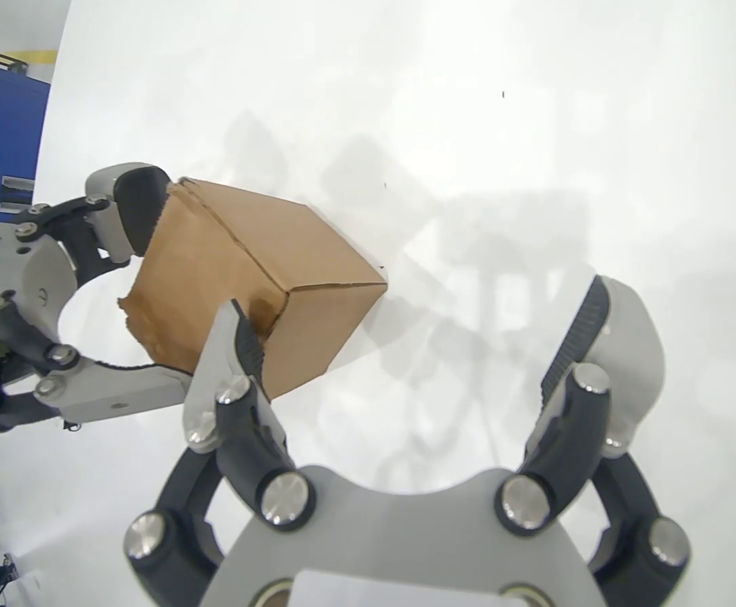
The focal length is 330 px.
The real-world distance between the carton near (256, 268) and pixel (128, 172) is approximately 11.6 cm.
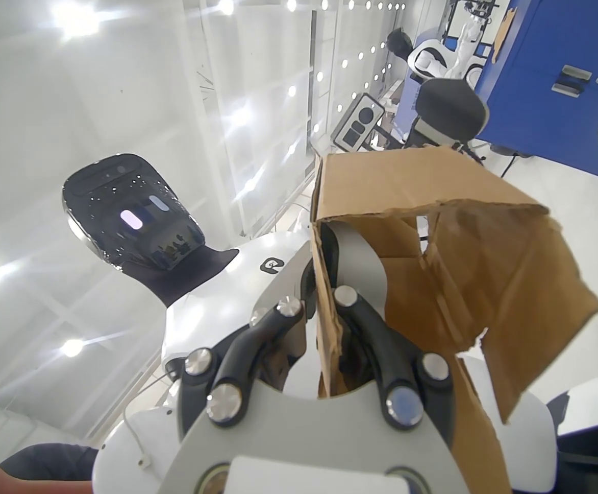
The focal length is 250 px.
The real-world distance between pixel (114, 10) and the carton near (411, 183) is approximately 405.5 cm.
